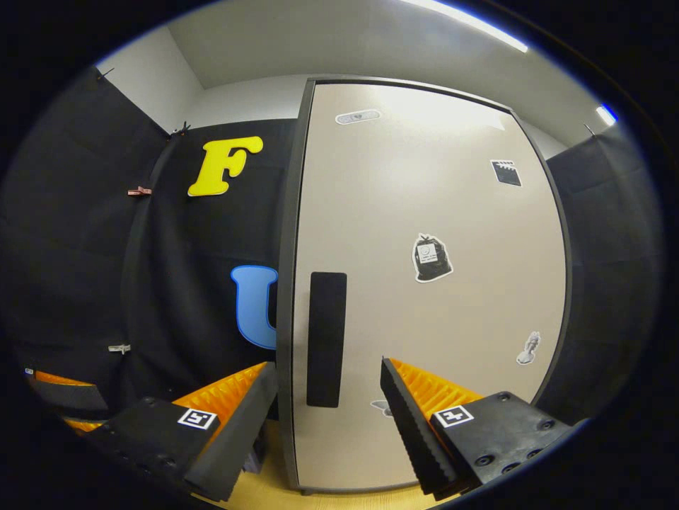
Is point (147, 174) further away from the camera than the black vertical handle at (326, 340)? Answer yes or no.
Yes

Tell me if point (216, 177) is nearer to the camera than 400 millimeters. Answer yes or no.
No

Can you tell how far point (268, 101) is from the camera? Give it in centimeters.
Around 84.8 centimeters

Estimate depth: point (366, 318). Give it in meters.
Around 0.202 meters

